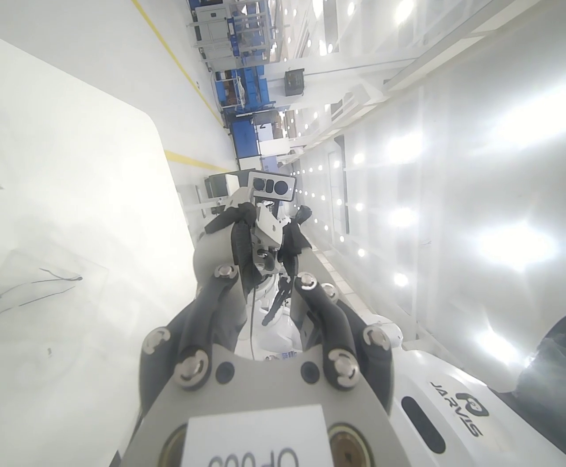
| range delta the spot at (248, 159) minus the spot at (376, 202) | 116 cm |
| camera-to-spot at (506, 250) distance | 312 cm |
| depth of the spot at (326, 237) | 758 cm |
